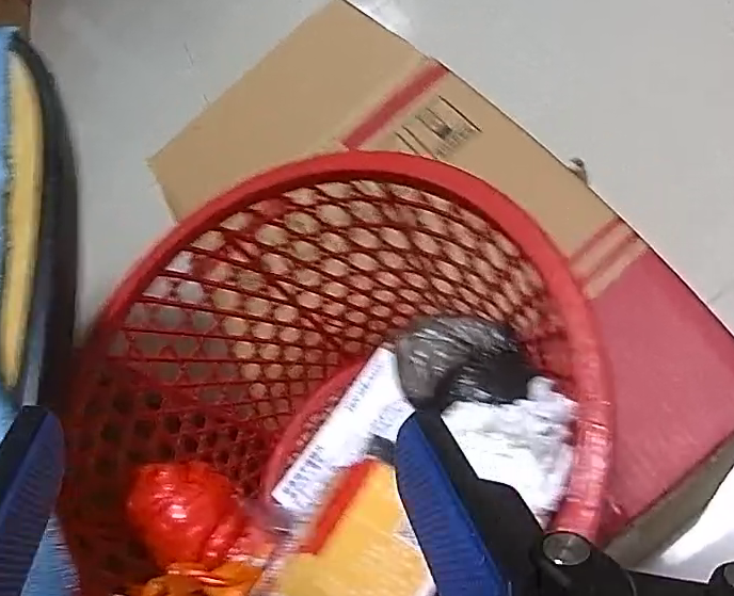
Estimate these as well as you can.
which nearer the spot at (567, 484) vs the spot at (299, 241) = spot at (567, 484)
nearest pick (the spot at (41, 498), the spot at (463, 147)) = spot at (41, 498)
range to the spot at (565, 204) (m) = 0.353
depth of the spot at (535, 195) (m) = 0.364
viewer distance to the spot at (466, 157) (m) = 0.399
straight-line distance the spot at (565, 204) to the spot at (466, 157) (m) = 0.076
